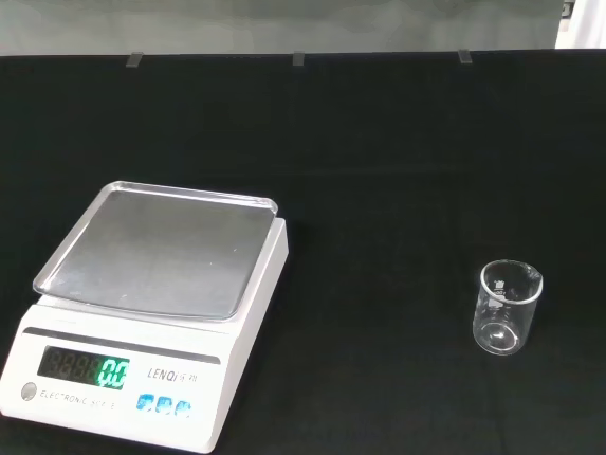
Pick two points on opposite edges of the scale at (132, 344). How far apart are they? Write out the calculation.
Real size ≈ 24.6 cm
Edges: (102, 434), (188, 190)
Size in pixels = √((188 - 102)² + (434 - 190)²) = 259 px
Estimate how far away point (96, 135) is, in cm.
87.3
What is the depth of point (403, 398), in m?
0.566
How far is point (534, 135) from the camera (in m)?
0.878
